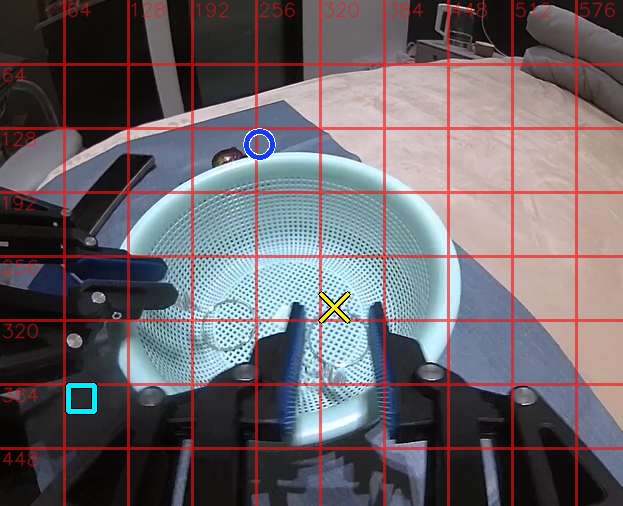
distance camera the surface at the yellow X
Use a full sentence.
In camera coordinates, the surface at the yellow X has a depth of 9.2 in.

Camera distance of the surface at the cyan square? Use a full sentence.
In this image, the depth of the surface at the cyan square is roughly 7.0 in.

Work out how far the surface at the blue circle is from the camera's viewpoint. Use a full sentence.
The surface at the blue circle lies at roughly 16.2 in from the camera.

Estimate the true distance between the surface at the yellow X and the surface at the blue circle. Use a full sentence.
The 3D distance between the surface at the yellow X and the surface at the blue circle comes to 10.8 in.

